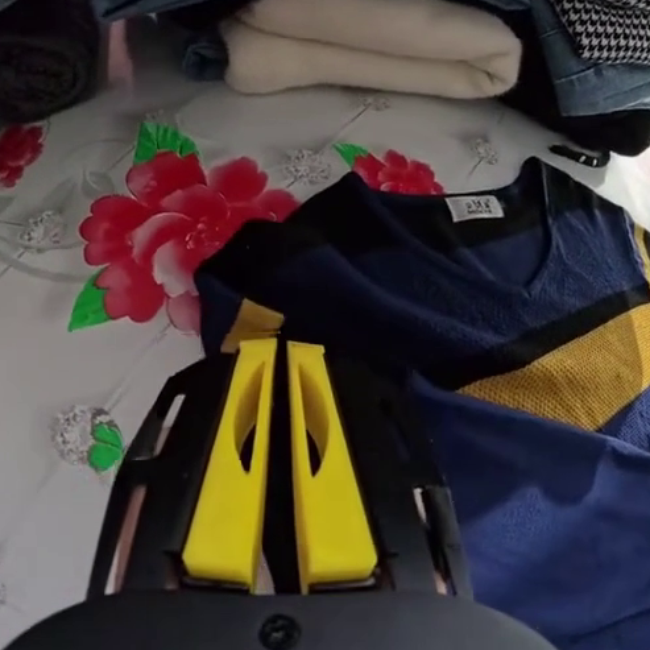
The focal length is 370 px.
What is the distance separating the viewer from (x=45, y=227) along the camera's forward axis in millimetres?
206

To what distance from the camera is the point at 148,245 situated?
8.77 inches

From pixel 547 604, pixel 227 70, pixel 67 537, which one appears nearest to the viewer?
pixel 67 537

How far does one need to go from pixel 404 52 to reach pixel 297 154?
13.6cm

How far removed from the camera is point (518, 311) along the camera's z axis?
27.8cm

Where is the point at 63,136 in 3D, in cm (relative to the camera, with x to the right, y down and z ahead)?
(-20.5, -15.7, 23.1)

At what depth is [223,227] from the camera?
240 millimetres

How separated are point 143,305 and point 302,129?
193mm

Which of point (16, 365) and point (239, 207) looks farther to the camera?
point (239, 207)

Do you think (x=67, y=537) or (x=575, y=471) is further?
(x=575, y=471)

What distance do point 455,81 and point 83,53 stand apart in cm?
33.7

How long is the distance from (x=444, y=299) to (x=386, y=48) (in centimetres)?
21.6

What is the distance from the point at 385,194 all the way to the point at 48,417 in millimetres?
282

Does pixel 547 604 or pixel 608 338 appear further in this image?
pixel 608 338

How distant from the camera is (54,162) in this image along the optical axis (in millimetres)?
222

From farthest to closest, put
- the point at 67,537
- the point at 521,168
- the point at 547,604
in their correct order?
1. the point at 521,168
2. the point at 547,604
3. the point at 67,537

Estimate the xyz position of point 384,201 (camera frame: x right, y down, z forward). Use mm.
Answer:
(47, -96, 278)

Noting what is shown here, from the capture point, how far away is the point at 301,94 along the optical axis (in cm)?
30.0

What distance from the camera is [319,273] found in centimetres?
21.5

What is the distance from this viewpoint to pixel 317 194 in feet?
0.838

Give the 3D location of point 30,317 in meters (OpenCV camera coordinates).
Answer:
(-0.184, -0.007, 0.187)

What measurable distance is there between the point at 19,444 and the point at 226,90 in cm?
31.6

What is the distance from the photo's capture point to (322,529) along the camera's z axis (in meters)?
0.066
